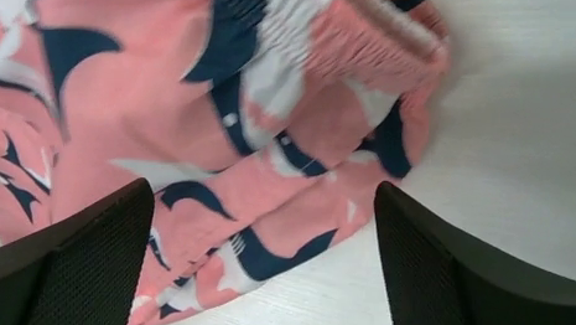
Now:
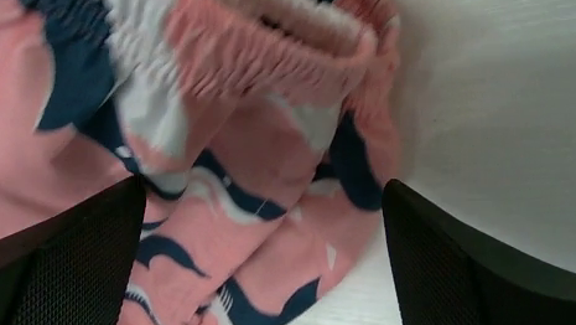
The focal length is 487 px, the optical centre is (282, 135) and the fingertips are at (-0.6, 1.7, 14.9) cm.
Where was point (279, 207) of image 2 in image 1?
[323, 167]
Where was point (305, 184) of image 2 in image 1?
[348, 151]
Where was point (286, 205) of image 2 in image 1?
[329, 166]
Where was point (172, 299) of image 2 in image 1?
[190, 238]
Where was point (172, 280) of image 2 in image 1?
[195, 221]
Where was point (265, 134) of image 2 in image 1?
[332, 108]
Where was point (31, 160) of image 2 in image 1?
[166, 103]
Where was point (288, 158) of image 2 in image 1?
[344, 129]
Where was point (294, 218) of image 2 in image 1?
[328, 179]
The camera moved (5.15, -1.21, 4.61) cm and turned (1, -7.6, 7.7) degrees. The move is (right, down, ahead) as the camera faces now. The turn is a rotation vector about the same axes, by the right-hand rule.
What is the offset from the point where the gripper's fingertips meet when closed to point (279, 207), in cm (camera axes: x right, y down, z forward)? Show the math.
Match in image 1: (323, 167)
Lens distortion: small
Without the rotation = (323, 167) rotated by (-1, 7.6, -7.7) degrees = (394, 166)
Disparity in x = 394 - 279 = 115 px
Pixels from centre = 394 - 282 = 112 px
Depth = (focal length * move right - pixels from centre * move ahead) / disparity = (487 * 5.15 - 112 * 4.61) / 115 = (2508.05 - 516.32) / 115 = 1991.73 / 115 = 17.3 cm
Right of the camera = (x - centre x) * depth / focal length = (279 - 282) * 17.3 / 487 = -0.1 cm
Down from the camera = (y - centre y) * depth / focal length = (207 - 135) * 17.3 / 487 = 2.6 cm
From the fingertips = (right, down, depth) - fingertips = (-0.1, 2.6, 17.3) - (-0.6, 1.7, 14.9) = (0.5, 0.9, 2.4) cm
Between the fingers? no
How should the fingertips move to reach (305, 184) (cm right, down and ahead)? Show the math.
Match in image 1: (348, 151)
Lens distortion: small
Without the rotation = (348, 151) rotated by (-1, 7.6, -7.7) degrees = (417, 146)
Disparity in x = 417 - 305 = 112 px
Pixels from centre = 417 - 282 = 135 px
Depth = (focal length * move right - pixels from centre * move ahead) / disparity = (487 * 5.15 - 135 * 4.61) / 112 = (2508.05 - 622.35) / 112 = 1885.7 / 112 = 16.8 cm
Right of the camera = (x - centre x) * depth / focal length = (305 - 282) * 16.8 / 487 = 0.8 cm
Down from the camera = (y - centre y) * depth / focal length = (184 - 135) * 16.8 / 487 = 1.7 cm
From the fingertips = (right, down, depth) - fingertips = (0.8, 1.7, 16.8) - (-0.6, 1.7, 14.9) = (1.4, 0.0, 1.9) cm
Between the fingers? maybe
